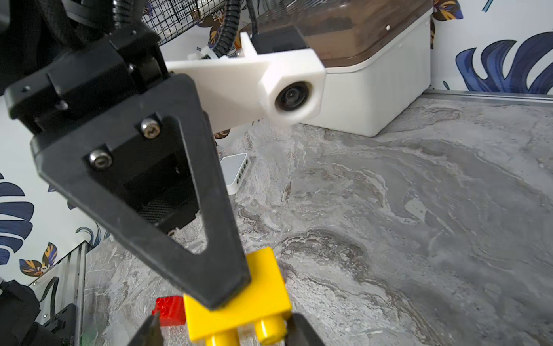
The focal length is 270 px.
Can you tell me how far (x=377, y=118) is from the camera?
19.60 inches

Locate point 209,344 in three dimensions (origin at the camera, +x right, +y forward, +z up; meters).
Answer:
(-0.021, 0.078, -0.049)

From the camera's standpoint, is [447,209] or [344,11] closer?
[447,209]

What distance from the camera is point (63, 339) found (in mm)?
374

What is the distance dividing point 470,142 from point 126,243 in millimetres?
471

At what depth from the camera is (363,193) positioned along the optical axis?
417mm

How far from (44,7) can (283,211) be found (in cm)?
38.5

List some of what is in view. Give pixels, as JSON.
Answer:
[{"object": "yellow brick", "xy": [236, 303]}]

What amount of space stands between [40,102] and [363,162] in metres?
0.442

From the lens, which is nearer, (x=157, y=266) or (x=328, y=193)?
(x=157, y=266)

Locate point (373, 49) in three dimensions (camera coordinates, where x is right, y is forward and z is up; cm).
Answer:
(14.4, 44.8, 17.7)

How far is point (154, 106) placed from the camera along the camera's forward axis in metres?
0.101

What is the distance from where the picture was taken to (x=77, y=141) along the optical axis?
0.291ft

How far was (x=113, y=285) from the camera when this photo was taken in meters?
0.449

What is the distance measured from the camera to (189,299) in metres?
0.082

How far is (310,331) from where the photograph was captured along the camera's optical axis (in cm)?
8.5

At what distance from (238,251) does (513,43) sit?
581 mm

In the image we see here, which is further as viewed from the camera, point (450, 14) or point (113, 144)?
point (450, 14)
